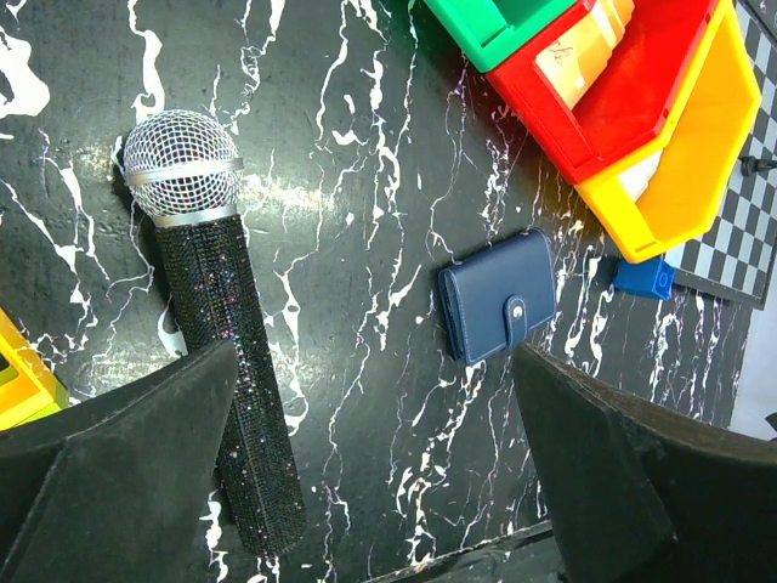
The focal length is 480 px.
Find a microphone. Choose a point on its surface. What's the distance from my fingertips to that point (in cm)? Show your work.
Where the fingertips would meet: pixel (373, 353), depth ≈ 14.9 cm
Microphone: pixel (219, 328), depth ≈ 22.4 cm
Ahead = object depth − fingertip depth = 22.4 − 14.9 = 7.5 cm
Right of the fingertips ≈ -7.4 cm
Down from the fingertips ≈ -0.3 cm
Total distance = √(ahead² + right² + down²) = √(7.5² + (-7.4)² + (-0.3)²) = 10.5 cm
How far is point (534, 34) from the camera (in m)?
0.286
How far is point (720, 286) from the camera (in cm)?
56.8
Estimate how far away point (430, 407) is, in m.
0.357
